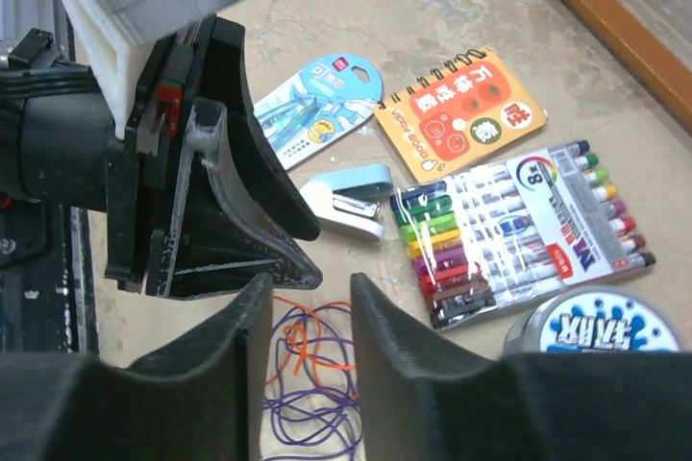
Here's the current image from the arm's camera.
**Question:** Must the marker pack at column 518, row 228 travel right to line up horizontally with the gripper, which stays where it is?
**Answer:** No.

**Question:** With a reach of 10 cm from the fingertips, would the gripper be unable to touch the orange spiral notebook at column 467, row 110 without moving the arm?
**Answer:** Yes.

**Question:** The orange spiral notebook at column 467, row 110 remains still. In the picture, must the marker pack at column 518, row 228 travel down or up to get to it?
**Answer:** Up.

